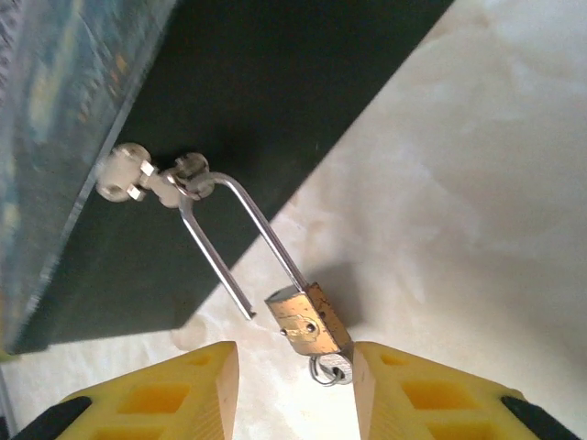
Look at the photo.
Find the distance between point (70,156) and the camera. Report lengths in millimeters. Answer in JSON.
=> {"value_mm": 126}
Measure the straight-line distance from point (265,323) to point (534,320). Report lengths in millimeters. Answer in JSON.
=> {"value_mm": 111}
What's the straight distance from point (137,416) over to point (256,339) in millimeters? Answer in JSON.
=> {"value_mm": 120}
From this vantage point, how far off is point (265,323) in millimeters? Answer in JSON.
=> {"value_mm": 173}
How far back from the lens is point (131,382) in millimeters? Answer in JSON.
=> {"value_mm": 69}
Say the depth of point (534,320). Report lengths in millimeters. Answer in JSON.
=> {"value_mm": 102}
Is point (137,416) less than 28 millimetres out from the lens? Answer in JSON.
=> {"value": false}
